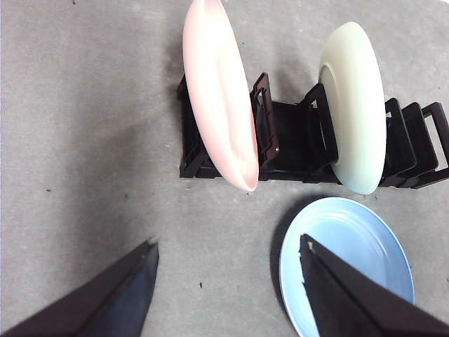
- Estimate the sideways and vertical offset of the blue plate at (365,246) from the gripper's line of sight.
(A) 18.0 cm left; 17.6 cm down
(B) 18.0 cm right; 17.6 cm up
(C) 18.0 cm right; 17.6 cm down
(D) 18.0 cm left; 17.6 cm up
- C
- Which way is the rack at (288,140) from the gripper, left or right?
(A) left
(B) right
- B
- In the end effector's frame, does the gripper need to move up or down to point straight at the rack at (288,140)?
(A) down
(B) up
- A
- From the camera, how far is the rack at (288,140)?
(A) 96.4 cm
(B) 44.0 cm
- B
